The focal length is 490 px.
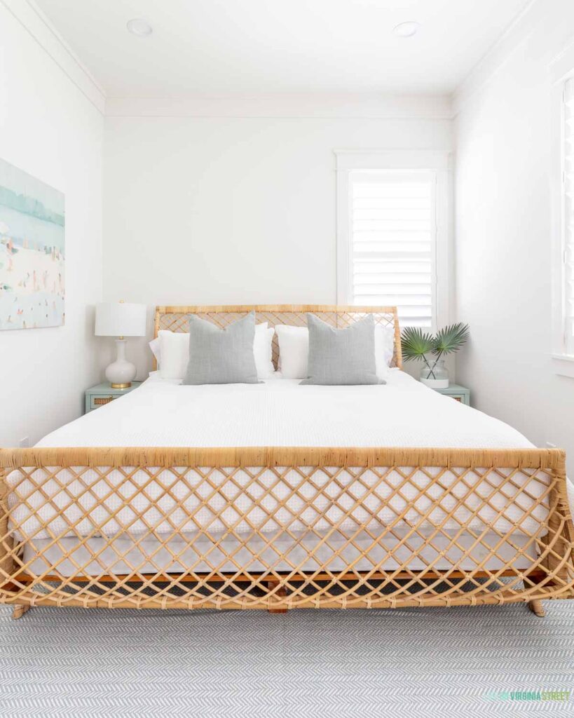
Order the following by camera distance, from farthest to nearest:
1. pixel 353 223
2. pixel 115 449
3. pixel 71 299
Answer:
pixel 353 223
pixel 71 299
pixel 115 449

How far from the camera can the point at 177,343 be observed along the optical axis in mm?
3189

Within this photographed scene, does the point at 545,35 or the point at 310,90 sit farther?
the point at 310,90

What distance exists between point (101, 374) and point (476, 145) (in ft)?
10.3

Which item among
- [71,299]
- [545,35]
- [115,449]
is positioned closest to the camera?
[115,449]

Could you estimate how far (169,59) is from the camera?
314 centimetres

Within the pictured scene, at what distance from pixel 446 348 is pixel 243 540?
2410 millimetres

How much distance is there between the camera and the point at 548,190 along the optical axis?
8.05 ft

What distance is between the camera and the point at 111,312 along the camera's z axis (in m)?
3.26

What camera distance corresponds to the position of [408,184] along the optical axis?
12.2 ft

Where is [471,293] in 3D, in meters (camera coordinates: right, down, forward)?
(1.31, -0.47, 3.46)

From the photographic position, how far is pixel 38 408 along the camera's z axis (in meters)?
2.75

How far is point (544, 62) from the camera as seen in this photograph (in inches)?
96.7

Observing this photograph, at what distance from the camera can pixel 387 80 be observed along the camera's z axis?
3408 mm

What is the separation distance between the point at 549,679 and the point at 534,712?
15cm

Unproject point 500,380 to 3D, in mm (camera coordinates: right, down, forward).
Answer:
(1330, 133, 3025)

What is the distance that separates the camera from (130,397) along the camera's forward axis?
2.36 meters

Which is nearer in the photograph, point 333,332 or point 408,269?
point 333,332

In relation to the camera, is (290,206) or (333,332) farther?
(290,206)

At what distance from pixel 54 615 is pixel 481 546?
1456 mm

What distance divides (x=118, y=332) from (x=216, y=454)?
210 centimetres

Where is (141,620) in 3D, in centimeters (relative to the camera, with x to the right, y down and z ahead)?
(-50, 90, 167)

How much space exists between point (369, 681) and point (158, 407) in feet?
4.16
